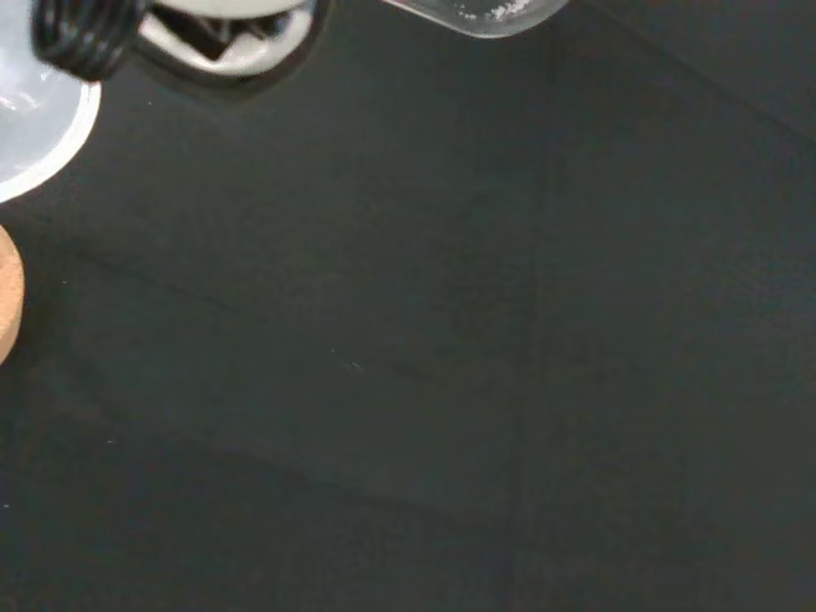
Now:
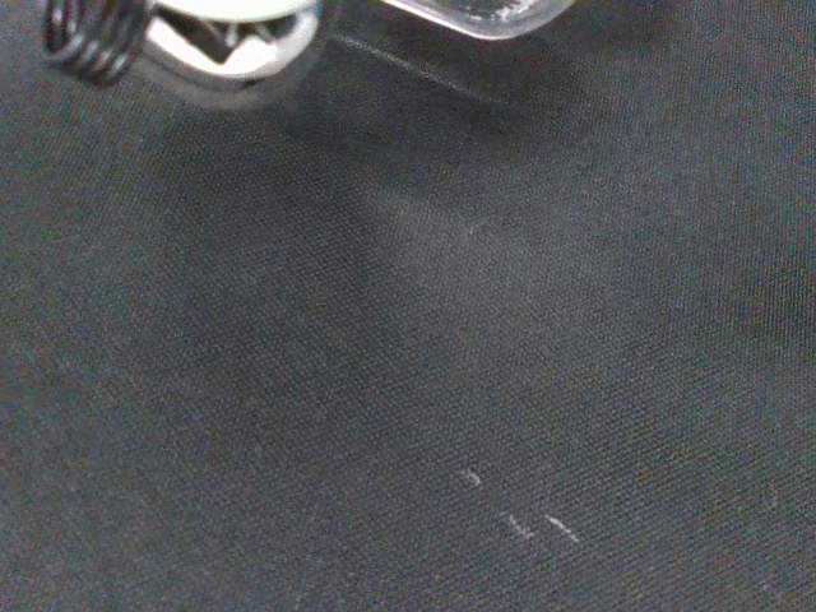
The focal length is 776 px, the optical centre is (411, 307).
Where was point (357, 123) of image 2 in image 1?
[303, 230]
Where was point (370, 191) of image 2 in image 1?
[308, 255]
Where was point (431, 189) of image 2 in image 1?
[328, 256]
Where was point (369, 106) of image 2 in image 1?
[307, 225]
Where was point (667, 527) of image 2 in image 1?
[395, 367]
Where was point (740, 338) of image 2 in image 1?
[421, 316]
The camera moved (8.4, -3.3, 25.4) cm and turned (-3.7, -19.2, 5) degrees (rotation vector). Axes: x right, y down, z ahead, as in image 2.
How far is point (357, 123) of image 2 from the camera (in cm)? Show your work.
Match in image 1: (303, 230)
Lens distortion: small
Corrected for the turn = (303, 230) rotated by (3.7, 19.2, -5) degrees = (557, 176)
Disparity in x = 557 − 357 = 200 px
Pixels from centre = 557 − 411 = 146 px
Depth = (focal length × move right − pixels from centre × move ahead) / disparity = (776 × 8.4 − 146 × 25.4) / 200 = (6518.4 − 3708.4) / 200 = 2810 / 200 = 14.1 cm
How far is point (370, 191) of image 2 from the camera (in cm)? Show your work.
Match in image 1: (308, 255)
Lens distortion: small
Corrected for the turn = (308, 255) rotated by (3.7, 19.2, -5) degrees = (564, 201)
Disparity in x = 564 − 370 = 194 px
Pixels from centre = 564 − 411 = 153 px
Depth = (focal length × move right − pixels from centre × move ahead) / disparity = (776 × 8.4 − 153 × 25.4) / 194 = (6518.4 − 3886.2) / 194 = 2632.2 / 194 = 13.6 cm
